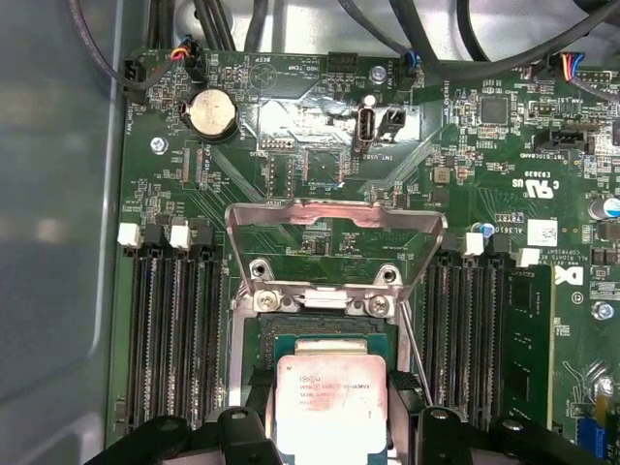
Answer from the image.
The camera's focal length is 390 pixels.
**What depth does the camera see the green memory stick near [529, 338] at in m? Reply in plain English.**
The green memory stick near [529, 338] sits about 0.143 meters away.

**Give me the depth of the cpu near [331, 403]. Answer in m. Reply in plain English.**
Somewhere near 0.147 meters.

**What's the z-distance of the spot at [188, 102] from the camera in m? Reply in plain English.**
Somewhere near 0.165 meters.

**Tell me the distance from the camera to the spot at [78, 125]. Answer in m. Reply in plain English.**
It's about 0.142 meters away.

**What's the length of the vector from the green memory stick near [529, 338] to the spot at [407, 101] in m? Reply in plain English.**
About 0.109 meters, straight-line.

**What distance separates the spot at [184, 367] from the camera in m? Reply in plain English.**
Approximately 0.164 meters.

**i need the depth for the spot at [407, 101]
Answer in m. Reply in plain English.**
Roughly 0.170 meters.

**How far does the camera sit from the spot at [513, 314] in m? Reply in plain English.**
The camera is 0.153 meters from the spot at [513, 314].

